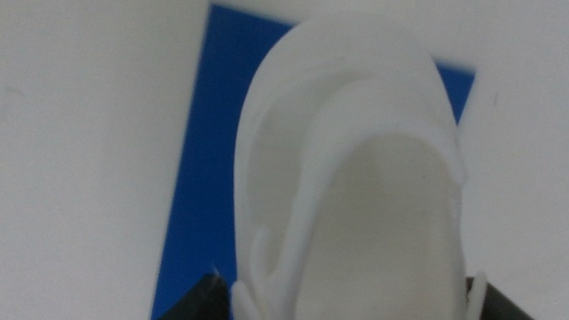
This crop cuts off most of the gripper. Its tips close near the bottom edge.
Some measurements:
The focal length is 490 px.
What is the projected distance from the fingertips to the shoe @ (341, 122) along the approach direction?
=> 7 centimeters
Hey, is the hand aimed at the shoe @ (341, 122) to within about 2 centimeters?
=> No
